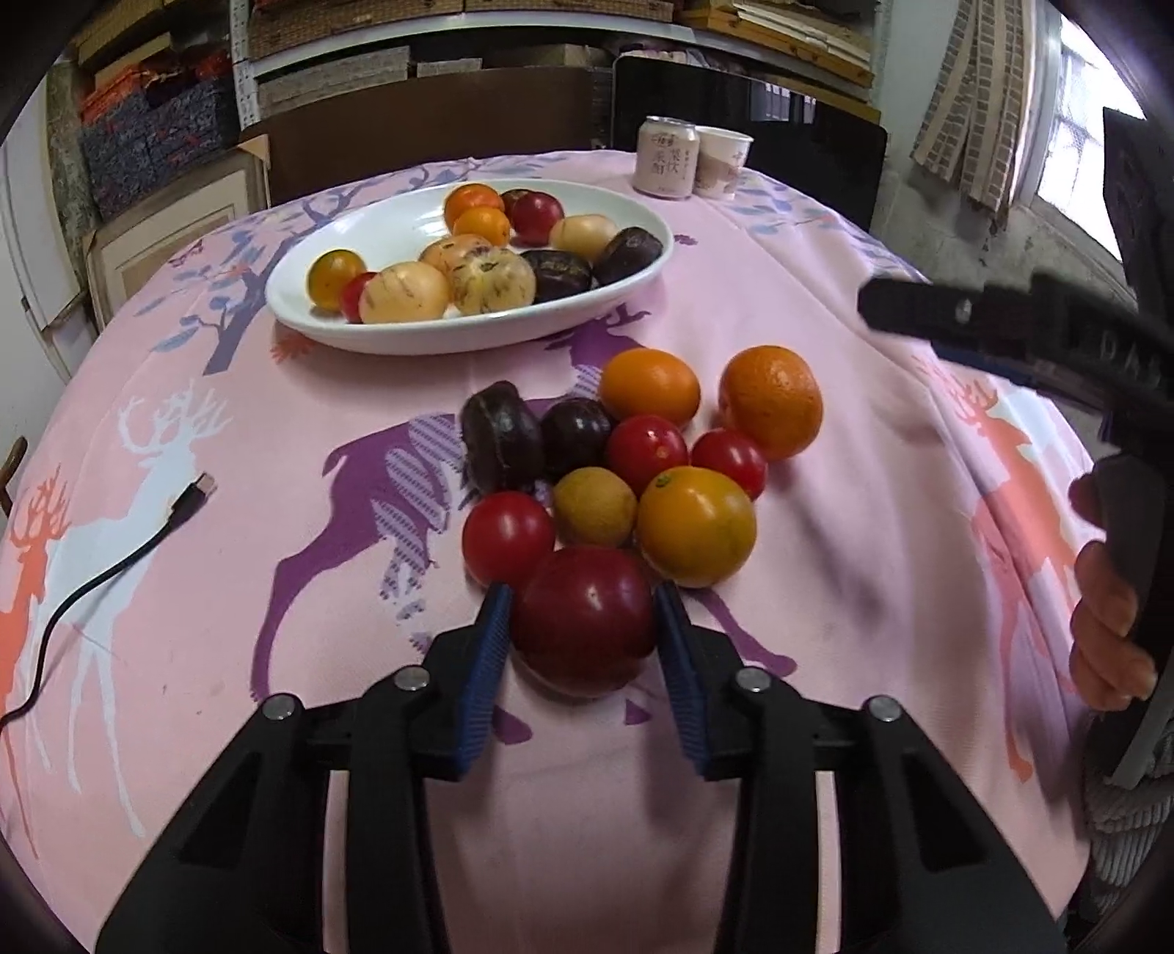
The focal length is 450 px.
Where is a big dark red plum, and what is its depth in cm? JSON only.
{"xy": [582, 621], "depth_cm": 10.1}
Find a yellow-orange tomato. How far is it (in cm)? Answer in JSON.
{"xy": [695, 525], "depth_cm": 12.2}
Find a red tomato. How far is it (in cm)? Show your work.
Pixel: (507, 537)
Edges: (474, 578), (536, 500)
Size in the image = √((536 − 474)² + (578 − 500)²) = 100 px
True size ≈ 2.9 cm
Distance from the camera = focal length × true size ÷ size in the image = 450 × 2.9 ÷ 100 = 13.1 cm
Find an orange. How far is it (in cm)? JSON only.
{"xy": [771, 400], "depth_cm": 15.4}
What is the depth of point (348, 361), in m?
0.206
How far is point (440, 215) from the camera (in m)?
0.309
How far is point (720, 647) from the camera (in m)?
0.089
